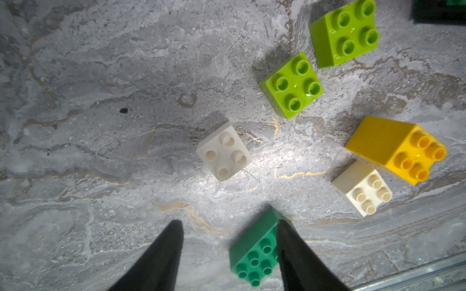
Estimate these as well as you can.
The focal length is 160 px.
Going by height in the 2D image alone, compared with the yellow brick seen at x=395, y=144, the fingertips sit lower.
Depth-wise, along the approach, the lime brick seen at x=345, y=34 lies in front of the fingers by 63 millimeters.
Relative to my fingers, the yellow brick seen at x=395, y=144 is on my right.
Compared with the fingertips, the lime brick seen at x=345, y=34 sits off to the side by 76 millimeters to the right.
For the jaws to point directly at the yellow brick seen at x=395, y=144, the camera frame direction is up.
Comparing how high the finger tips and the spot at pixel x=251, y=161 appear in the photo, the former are lower.
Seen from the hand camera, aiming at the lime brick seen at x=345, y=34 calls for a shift up.
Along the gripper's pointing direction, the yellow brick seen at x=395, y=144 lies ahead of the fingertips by 38 millimeters.
